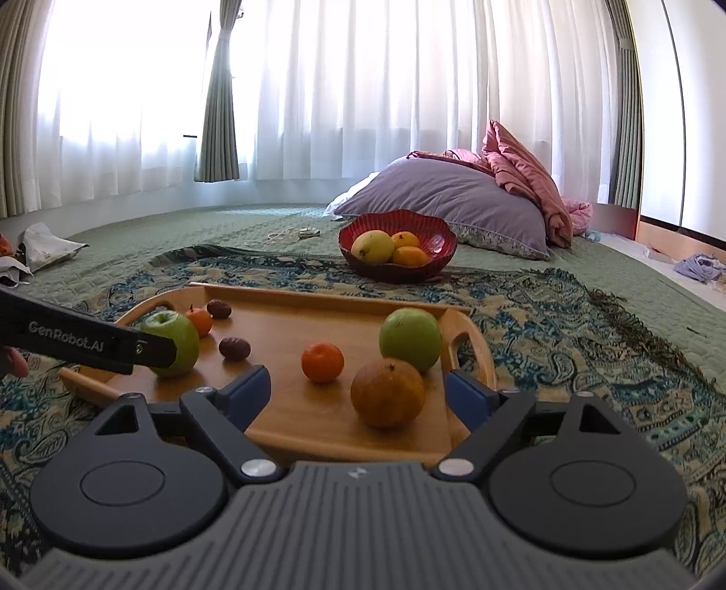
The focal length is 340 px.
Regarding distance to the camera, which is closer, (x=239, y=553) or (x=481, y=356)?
(x=239, y=553)

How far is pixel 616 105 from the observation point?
1.196 metres

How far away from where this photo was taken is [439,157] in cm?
112.1

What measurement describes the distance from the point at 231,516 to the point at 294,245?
0.818 meters

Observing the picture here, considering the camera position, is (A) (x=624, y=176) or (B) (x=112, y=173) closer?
(B) (x=112, y=173)

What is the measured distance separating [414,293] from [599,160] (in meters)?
1.581

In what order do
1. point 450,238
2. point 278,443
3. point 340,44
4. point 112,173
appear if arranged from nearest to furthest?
point 278,443
point 450,238
point 112,173
point 340,44

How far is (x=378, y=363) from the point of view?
0.765 feet

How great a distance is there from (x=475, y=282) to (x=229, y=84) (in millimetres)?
1712

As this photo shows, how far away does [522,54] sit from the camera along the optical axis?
127.4 centimetres

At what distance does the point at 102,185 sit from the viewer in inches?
40.72

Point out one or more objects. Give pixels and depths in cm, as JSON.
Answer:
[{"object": "purple pillow", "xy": [449, 204], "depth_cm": 93.2}, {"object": "red bowl", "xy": [443, 245], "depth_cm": 61.2}, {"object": "blue-beige shawl", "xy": [567, 327], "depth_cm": 38.5}, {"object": "wooden tray", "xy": [291, 318], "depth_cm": 39.4}, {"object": "tangerine", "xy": [322, 362], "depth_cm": 27.3}]

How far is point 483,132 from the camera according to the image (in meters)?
1.449

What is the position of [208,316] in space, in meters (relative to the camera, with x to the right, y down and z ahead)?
(-0.164, 0.028, 0.338)

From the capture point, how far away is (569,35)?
3.737ft

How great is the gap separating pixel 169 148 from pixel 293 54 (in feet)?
2.712

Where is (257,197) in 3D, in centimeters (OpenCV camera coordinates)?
(-59.6, -53.3, 184.2)

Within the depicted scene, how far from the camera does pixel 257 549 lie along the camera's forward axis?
36mm
